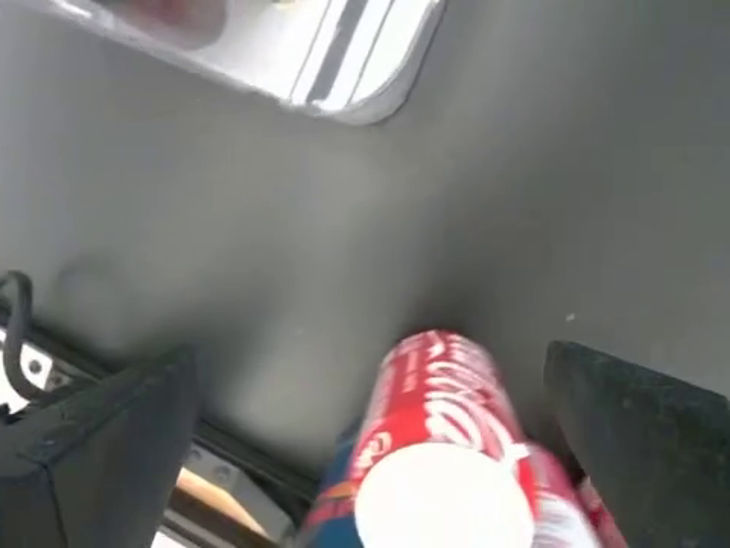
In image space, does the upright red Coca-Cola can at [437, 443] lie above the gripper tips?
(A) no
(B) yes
(A) no
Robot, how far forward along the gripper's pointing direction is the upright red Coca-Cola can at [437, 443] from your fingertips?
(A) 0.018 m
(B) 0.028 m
(B) 0.028 m
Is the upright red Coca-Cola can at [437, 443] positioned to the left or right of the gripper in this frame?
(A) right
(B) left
(A) right
